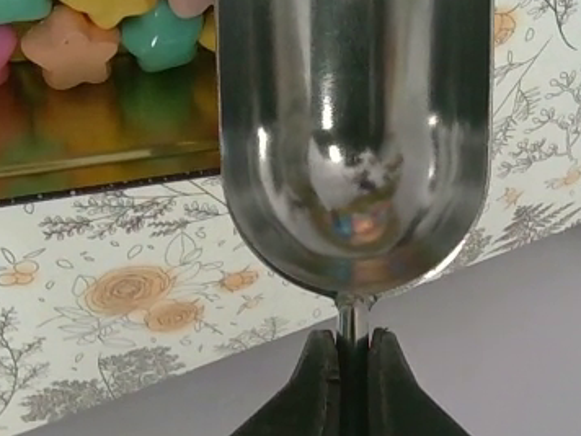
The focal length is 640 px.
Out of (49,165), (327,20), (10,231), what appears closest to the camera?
(327,20)

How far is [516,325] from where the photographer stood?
446mm

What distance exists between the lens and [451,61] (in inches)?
5.09

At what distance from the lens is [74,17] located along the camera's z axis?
6.55 inches

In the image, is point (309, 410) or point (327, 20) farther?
point (327, 20)

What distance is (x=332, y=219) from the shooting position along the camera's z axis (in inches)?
5.23

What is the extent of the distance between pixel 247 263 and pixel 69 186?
0.144 metres

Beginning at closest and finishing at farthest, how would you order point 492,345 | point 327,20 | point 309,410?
point 309,410, point 327,20, point 492,345

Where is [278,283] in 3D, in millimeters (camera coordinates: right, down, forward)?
(-6, 33, 326)

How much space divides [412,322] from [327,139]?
0.335 m

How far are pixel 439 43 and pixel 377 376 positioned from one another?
7.2 cm

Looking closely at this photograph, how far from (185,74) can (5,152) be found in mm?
51

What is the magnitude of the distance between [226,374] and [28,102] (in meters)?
0.271

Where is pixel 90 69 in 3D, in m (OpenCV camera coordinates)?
(-0.053, -0.040, 0.177)

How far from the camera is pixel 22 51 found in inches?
6.70

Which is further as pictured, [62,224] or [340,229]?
[62,224]

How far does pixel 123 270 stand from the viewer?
0.273m

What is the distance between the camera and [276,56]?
0.427ft

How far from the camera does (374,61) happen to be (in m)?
0.128

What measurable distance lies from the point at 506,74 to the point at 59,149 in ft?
0.553

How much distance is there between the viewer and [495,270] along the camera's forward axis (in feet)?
1.527

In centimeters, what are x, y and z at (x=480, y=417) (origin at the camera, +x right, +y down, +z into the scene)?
(1.0, 1.1, 3.3)

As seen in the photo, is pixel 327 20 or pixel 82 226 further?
pixel 82 226
